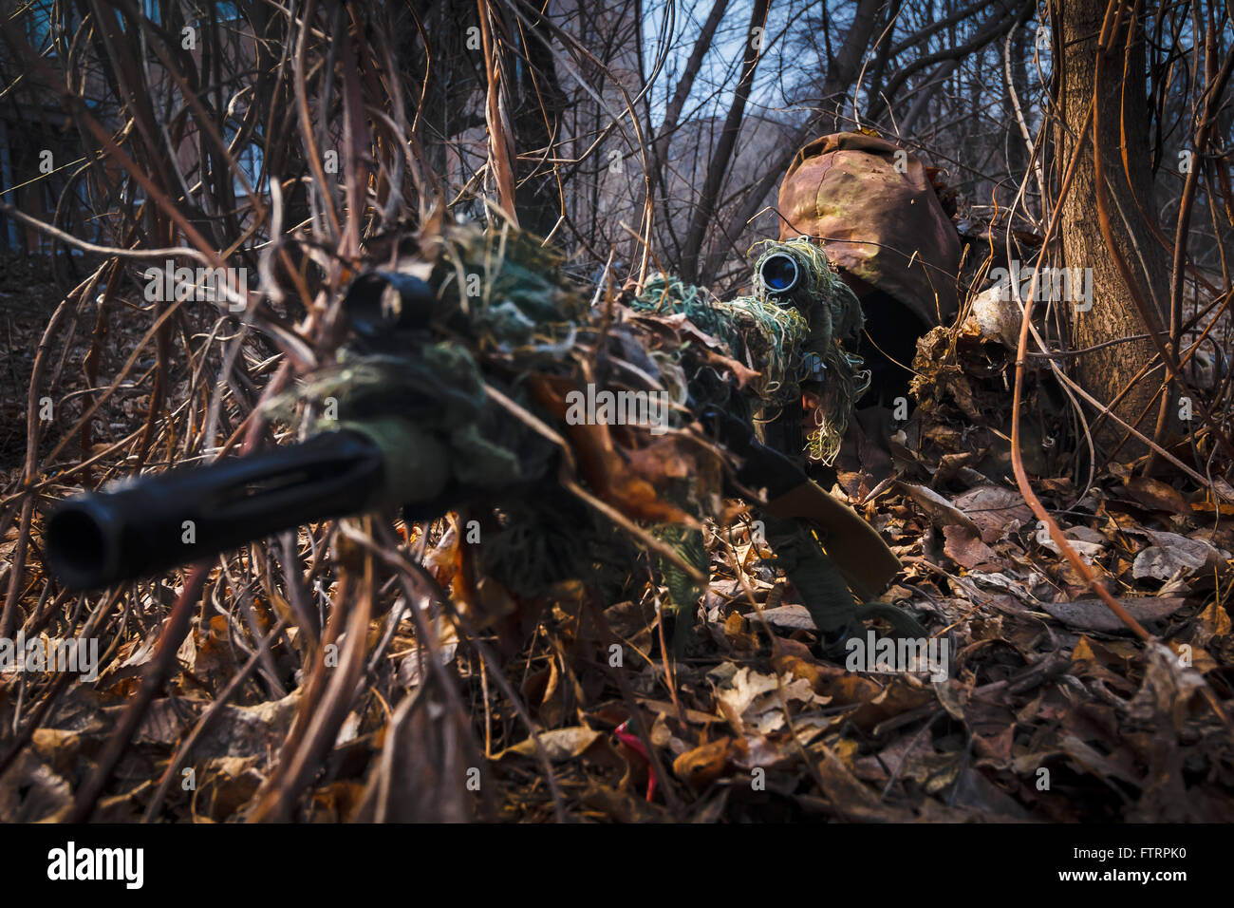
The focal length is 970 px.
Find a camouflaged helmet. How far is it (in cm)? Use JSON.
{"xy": [875, 218], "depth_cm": 109.6}
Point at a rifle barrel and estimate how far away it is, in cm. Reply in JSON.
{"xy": [211, 508], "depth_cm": 38.4}
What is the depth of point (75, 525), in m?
0.38
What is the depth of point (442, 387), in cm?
41.8
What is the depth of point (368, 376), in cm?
41.3
